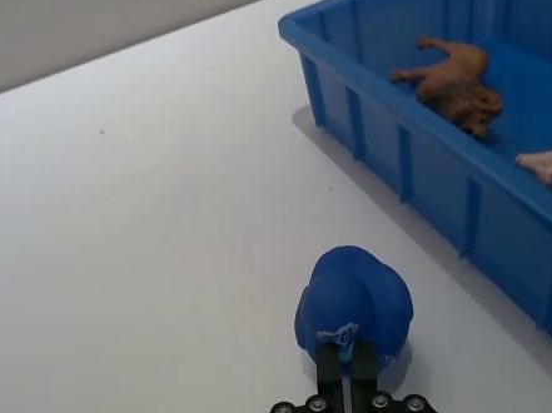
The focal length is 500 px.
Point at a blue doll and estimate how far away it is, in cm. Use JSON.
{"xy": [354, 304], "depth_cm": 16.7}
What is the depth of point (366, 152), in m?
0.276
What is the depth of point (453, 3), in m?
0.333
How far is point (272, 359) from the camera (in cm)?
20.1
